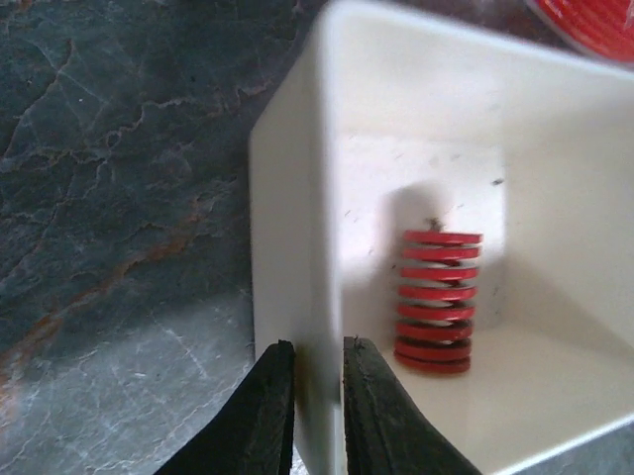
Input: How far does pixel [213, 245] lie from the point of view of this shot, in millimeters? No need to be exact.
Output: 136 mm
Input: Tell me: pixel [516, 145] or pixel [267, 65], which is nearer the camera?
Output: pixel [267, 65]
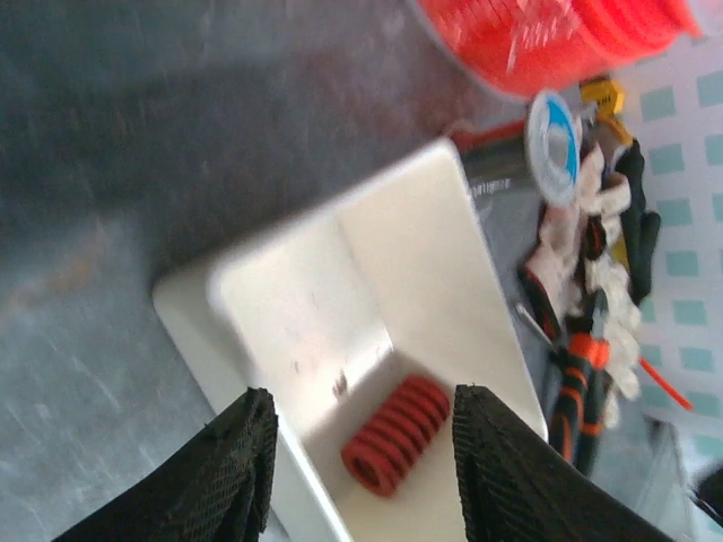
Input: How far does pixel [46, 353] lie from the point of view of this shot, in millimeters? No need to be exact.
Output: 134 mm
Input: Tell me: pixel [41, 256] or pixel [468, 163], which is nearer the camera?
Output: pixel [41, 256]
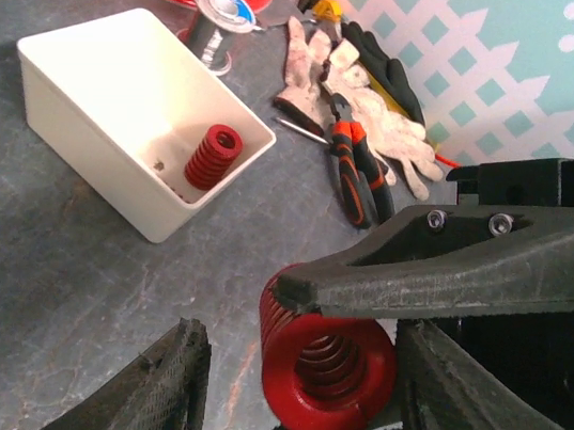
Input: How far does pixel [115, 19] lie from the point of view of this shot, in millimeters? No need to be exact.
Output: 306 mm
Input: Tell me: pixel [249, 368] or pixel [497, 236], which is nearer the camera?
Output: pixel [497, 236]
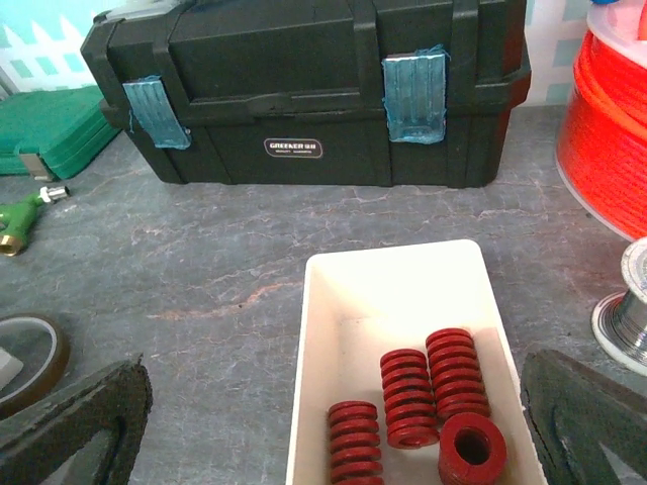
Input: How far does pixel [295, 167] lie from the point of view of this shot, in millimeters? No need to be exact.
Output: 410 mm
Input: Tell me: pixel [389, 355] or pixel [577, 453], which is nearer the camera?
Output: pixel [577, 453]
